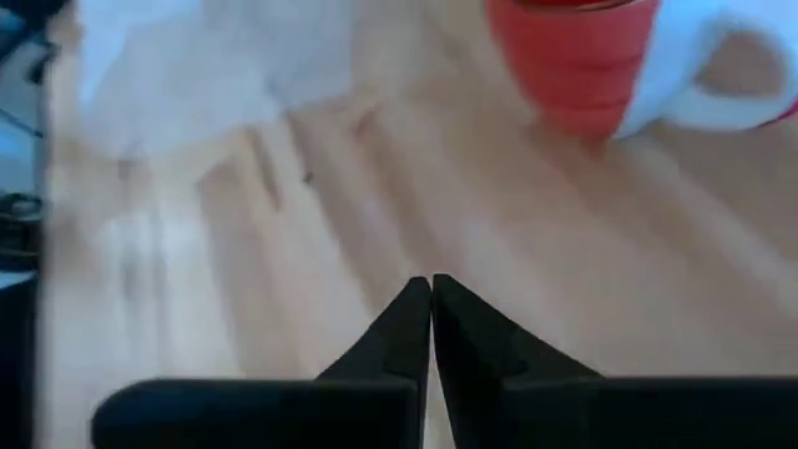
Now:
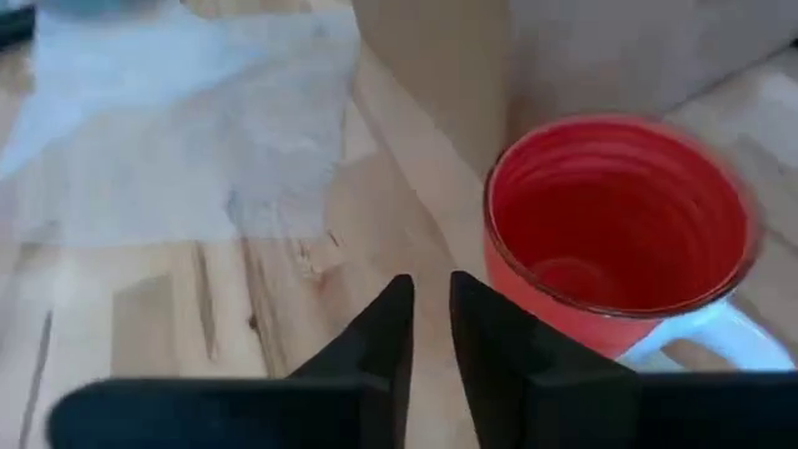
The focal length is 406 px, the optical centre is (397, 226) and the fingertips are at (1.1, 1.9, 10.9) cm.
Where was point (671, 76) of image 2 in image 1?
out of view
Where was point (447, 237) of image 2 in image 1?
[473, 54]
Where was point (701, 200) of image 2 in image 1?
out of view
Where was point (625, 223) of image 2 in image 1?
out of view
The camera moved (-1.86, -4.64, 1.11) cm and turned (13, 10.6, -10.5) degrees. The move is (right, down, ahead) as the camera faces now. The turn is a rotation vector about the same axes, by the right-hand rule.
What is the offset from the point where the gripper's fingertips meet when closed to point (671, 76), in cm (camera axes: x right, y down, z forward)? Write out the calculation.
In image 1: out of view, so can't triangulate
Depth ≈ 26.6 cm
Right of the camera ≈ 18.2 cm
Down from the camera ≈ -9.9 cm
From the fingertips = (right, down, depth) − fingertips = (18.2, -9.9, 26.6) − (1.1, 1.9, 10.9) = (17.1, -11.8, 15.7) cm
Would the fingertips close on that exact spot? no
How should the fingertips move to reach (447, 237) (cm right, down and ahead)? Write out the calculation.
In image 1: (473, 54)
Lens distortion: small
With the camera's turn undone = (473, 54) rotated by (-13, -10.6, 10.5) degrees = (414, 165)
Parallax in y = 165 − 237 = -72 px
Pixels from centre = 165 − 226 = -61 px
Depth = (focal length × move down − pixels from centre × move ahead) ÷ parallax = (406 × (-4.64) − (-61) × 1.11) ÷ (-72) = (-1883.84 − (-67.71)) ÷ (-72) = -1816.13 ÷ (-72) = 25.2 cm
Right of the camera = (x − centre x) × depth ÷ focal length = (447 − 397) × 25.2 ÷ 406 = 3.1 cm
Down from the camera = (y − centre y) × depth ÷ focal length = (237 − 226) × 25.2 ÷ 406 = 0.7 cm
From the fingertips = (right, down, depth) − fingertips = (3.1, 0.7, 25.2) − (1.1, 1.9, 10.9) = (2.0, -1.2, 14.3) cm
Would the fingertips close on that exact spot? no
